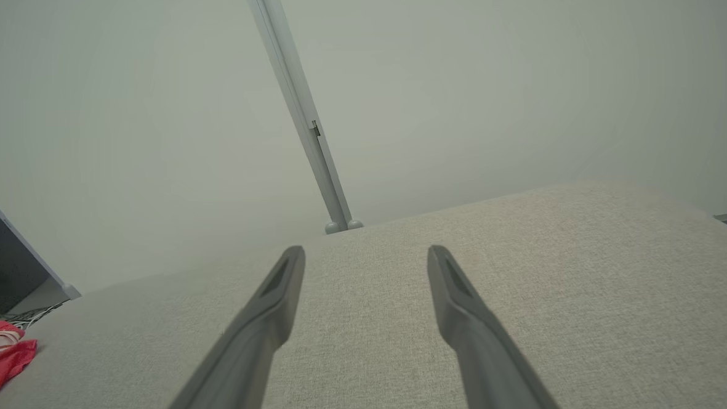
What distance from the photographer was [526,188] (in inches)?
28.93

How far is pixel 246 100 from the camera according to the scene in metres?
0.707

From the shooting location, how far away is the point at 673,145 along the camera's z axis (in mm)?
664

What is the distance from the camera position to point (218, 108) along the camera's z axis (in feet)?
2.354

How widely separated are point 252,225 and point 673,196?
0.848 m

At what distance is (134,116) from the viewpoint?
2.415ft

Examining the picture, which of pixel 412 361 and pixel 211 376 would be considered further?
pixel 412 361

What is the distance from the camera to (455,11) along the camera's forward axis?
0.596 m

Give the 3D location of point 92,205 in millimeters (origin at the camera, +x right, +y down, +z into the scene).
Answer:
(-784, 2, 853)

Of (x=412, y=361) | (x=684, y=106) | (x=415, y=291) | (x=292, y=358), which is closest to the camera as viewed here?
(x=412, y=361)

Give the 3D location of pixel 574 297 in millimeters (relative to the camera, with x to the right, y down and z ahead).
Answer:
(182, 80, 256)

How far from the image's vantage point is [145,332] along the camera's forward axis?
368 mm

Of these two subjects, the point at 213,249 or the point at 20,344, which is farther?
the point at 213,249

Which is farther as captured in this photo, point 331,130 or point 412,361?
point 331,130

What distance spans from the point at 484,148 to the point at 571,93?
0.647 feet

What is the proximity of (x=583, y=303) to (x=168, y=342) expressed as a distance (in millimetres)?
427

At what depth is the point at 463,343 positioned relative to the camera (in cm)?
7.5

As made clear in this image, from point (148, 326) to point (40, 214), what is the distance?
34.32 inches

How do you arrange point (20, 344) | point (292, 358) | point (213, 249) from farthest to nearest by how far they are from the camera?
point (213, 249) > point (20, 344) > point (292, 358)

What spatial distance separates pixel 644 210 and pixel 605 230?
0.214 feet

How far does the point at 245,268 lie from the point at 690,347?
1.604ft

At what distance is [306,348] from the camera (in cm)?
27.3

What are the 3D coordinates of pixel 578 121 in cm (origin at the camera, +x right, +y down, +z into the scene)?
(46.1, -17.8, 66.2)
